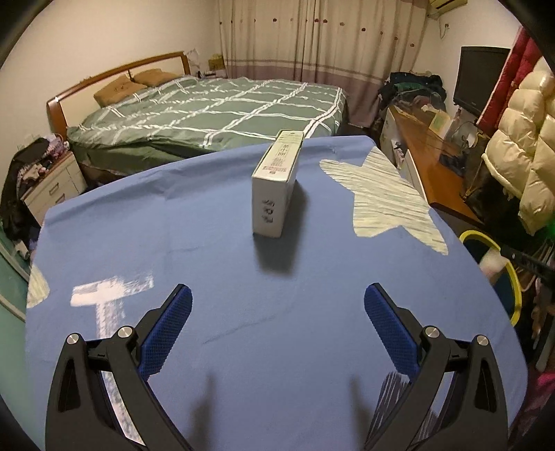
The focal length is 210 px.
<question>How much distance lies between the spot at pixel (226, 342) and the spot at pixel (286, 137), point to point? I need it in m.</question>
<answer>0.22 m.</answer>
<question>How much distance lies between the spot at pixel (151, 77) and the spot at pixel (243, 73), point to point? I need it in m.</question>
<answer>1.43 m.</answer>
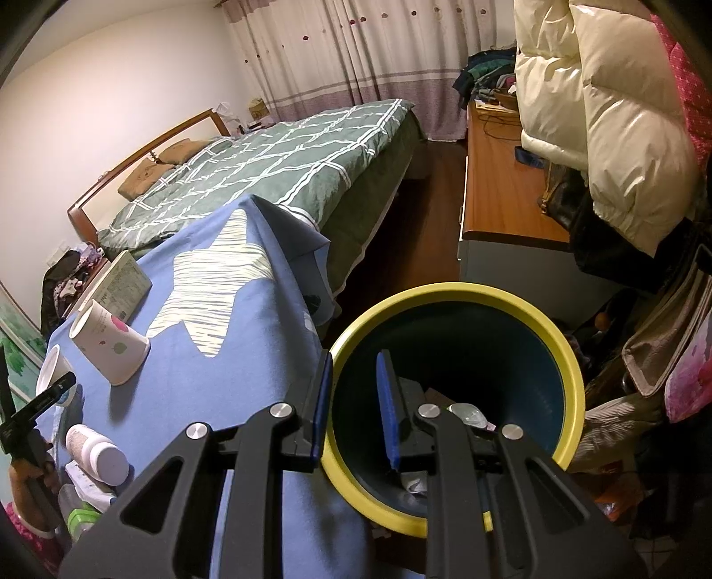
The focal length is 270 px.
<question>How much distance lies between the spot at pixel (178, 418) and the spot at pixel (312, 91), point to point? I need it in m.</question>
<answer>3.24 m.</answer>
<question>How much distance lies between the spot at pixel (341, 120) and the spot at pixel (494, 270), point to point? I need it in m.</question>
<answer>1.50 m.</answer>
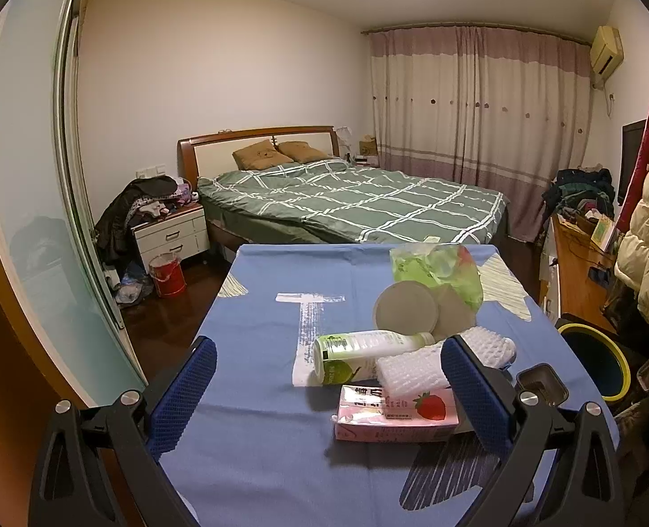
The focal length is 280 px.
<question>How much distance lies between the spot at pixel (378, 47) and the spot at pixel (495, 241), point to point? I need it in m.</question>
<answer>3.13 m.</answer>
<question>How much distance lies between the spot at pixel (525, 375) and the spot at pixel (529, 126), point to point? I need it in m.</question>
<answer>3.15 m.</answer>
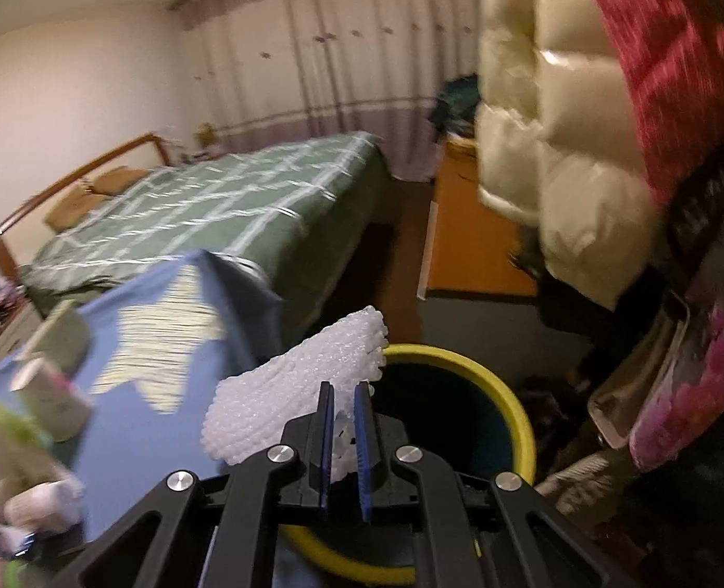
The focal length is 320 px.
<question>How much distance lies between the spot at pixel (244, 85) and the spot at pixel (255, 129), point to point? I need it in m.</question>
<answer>0.52 m.</answer>
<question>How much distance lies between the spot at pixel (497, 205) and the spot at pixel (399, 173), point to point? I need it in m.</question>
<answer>2.67 m.</answer>
